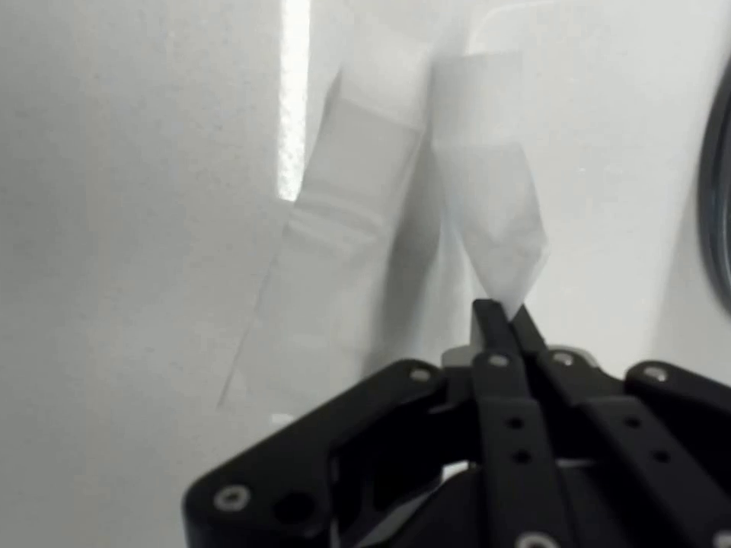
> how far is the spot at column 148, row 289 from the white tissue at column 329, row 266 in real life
approx. 52 millimeters
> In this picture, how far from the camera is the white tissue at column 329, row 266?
approx. 175 millimeters
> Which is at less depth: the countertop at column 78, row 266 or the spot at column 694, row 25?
the countertop at column 78, row 266
